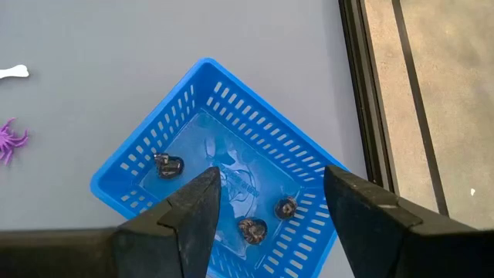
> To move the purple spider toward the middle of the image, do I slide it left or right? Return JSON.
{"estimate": "right"}
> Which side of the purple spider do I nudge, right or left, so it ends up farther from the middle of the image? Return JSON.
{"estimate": "right"}
